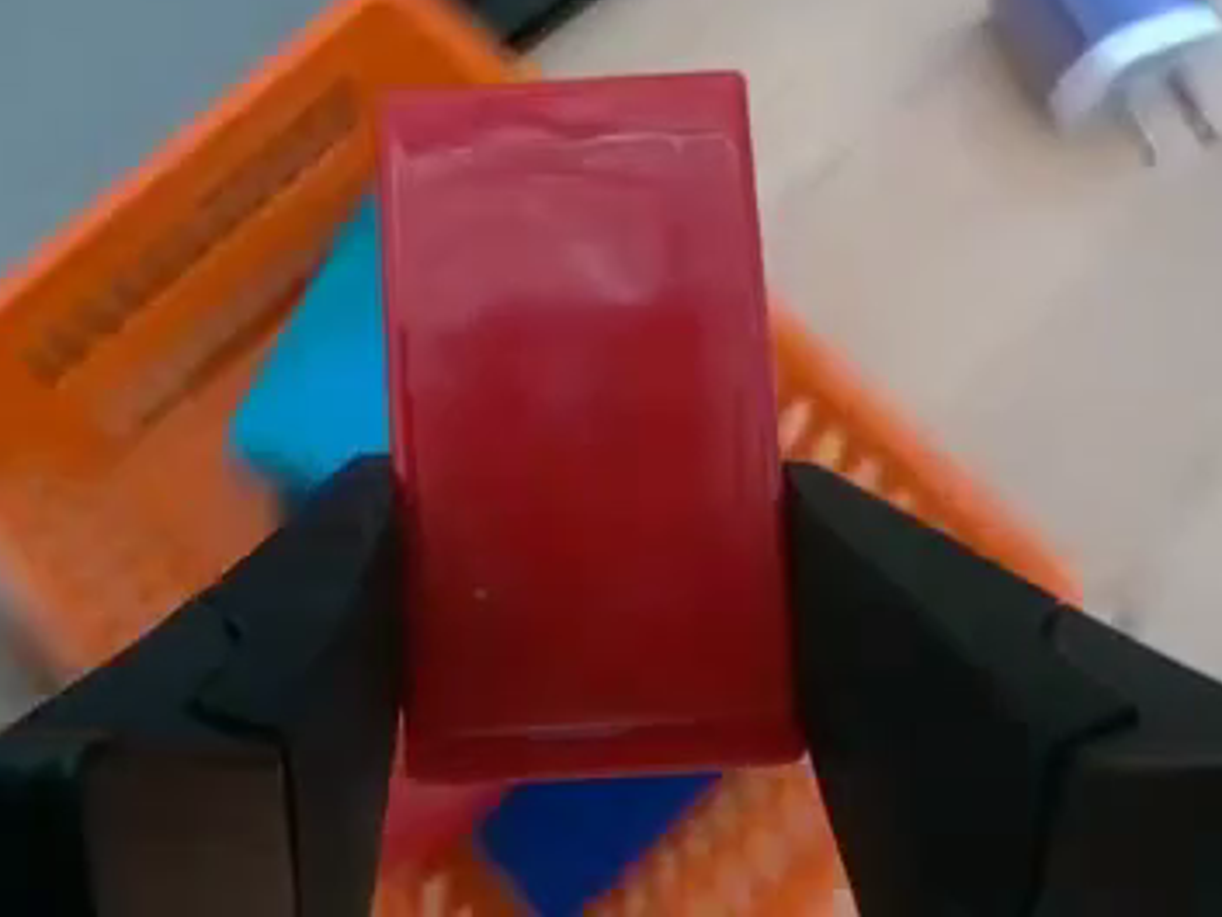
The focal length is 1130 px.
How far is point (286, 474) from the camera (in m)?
0.197
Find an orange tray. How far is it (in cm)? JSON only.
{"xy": [60, 408], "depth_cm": 20.6}
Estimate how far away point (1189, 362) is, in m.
0.219
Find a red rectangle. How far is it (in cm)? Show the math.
Location: (567, 192)
Edges: (554, 83), (605, 773)
Span in pixels = sqrt((605 - 554)**2 + (773 - 83)**2) = 692 px
Actual span ~ 6.0 cm
Depth = focal length * actual span / span in pixels = 1130 * 6.0 / 692 = 9.8 cm
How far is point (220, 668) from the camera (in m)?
0.066
